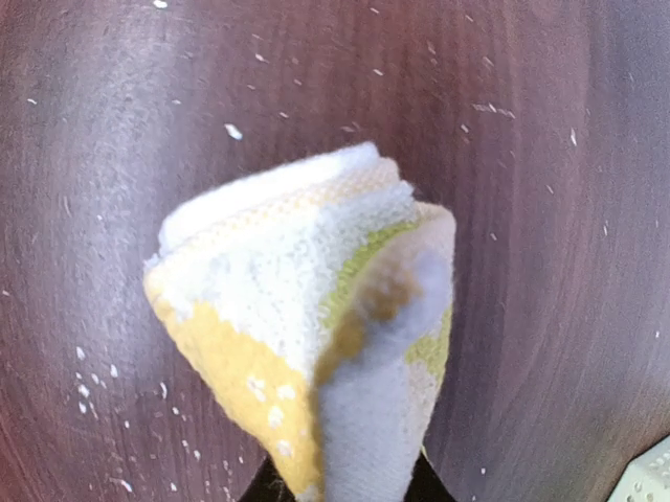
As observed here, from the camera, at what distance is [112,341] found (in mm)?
95

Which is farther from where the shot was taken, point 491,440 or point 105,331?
point 491,440

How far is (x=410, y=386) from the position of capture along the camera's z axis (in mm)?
58

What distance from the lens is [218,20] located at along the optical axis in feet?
0.286

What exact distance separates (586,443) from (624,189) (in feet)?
0.518

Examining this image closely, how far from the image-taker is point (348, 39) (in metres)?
0.097

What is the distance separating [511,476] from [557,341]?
82 millimetres

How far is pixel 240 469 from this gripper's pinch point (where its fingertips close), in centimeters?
5.3

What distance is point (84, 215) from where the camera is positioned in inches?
3.45

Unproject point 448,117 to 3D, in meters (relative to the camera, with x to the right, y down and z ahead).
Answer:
(0.036, -0.043, 0.108)

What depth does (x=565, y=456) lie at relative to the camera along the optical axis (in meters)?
0.161

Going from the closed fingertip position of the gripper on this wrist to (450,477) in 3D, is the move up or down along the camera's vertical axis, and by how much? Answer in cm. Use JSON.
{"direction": "down", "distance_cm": 5.3}

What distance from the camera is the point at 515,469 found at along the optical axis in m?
0.149

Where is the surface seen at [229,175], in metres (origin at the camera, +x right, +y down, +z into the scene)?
(-0.031, -0.021, 0.096)

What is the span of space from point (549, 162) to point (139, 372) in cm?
16.7

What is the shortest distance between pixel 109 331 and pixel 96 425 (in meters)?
0.041

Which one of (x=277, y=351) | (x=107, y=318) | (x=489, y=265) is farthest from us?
(x=489, y=265)

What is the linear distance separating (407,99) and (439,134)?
0.050 feet

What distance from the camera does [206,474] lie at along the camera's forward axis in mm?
110

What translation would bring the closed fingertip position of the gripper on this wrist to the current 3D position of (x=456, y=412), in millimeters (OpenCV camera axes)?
(46, 13, 38)

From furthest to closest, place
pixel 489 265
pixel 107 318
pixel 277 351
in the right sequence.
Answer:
pixel 489 265 → pixel 107 318 → pixel 277 351

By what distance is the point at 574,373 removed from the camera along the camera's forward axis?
0.477 ft

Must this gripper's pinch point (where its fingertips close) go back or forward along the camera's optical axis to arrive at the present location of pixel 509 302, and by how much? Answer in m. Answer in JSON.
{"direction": "forward", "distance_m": 0.034}

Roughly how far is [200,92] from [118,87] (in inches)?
1.04

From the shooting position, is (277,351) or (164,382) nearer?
(277,351)

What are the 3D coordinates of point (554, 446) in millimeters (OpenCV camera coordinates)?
(121, 112, 154)
